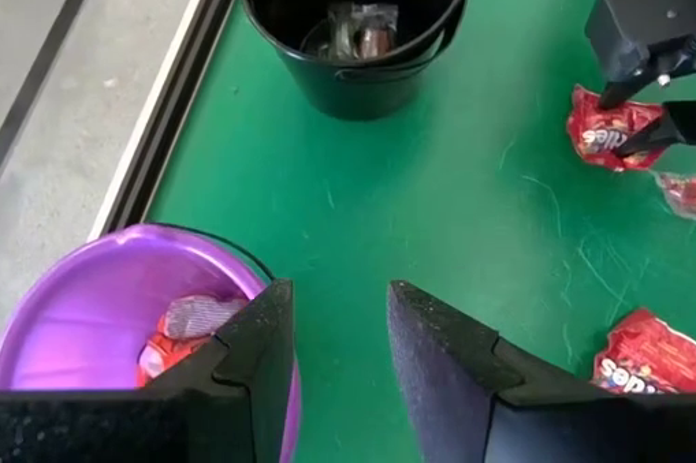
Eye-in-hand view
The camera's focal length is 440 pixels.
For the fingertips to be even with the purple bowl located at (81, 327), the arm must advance 139 millimeters.
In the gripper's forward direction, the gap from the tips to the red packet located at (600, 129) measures 232 millimeters.
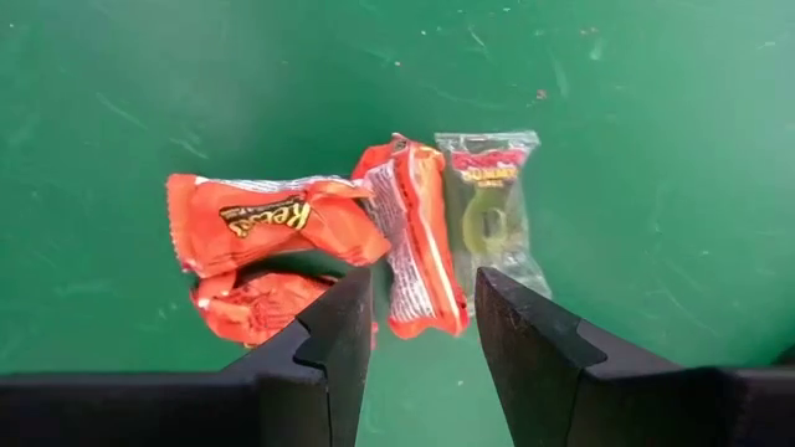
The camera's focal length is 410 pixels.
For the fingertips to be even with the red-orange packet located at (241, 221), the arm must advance 35 millimeters.
